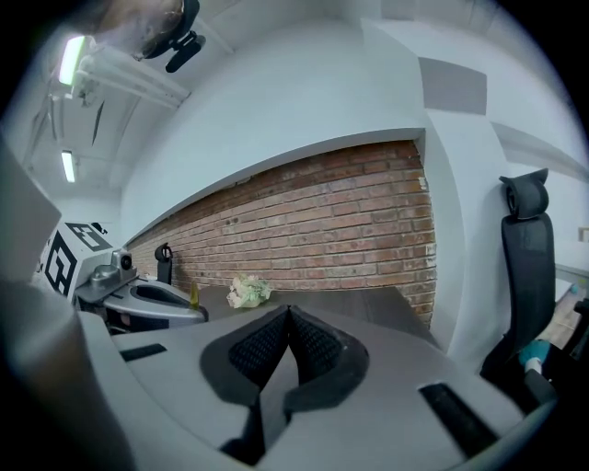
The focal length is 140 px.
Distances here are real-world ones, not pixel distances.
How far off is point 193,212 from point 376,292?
4.377 ft

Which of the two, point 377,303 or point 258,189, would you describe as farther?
point 258,189

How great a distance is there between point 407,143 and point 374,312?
2.477ft

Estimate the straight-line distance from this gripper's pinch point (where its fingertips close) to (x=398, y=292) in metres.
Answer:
0.59

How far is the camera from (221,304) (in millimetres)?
602

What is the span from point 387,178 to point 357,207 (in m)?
0.20

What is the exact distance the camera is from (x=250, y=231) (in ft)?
2.57

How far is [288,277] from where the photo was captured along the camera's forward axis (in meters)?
0.71

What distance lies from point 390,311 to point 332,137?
676 millimetres

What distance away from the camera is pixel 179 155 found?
0.86 metres

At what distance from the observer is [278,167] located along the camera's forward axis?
709 millimetres

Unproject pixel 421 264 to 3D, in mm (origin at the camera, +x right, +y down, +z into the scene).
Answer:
(572, 129, 488)

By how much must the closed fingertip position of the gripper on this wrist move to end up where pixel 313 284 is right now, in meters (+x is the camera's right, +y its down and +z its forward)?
(0.104, 0.191, 0.559)

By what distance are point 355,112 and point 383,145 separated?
0.20 m

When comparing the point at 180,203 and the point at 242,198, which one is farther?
the point at 180,203

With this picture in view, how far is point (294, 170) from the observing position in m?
0.68

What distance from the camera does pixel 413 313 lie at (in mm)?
319

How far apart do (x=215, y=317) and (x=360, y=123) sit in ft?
3.23

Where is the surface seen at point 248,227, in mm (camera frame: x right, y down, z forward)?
(-269, -48, 791)

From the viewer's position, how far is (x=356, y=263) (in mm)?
594

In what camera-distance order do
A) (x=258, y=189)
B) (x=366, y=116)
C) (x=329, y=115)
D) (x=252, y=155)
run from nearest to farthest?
(x=366, y=116) → (x=329, y=115) → (x=252, y=155) → (x=258, y=189)

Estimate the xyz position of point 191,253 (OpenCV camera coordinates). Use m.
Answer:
(-0.859, 0.148, 1.011)

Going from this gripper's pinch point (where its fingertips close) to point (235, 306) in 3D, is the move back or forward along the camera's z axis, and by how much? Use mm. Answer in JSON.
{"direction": "forward", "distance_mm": 411}

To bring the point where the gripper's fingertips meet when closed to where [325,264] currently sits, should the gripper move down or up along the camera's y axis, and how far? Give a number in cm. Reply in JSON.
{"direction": "down", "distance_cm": 8.3}

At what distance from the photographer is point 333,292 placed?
1.966ft

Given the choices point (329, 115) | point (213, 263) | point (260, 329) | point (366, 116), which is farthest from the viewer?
point (213, 263)
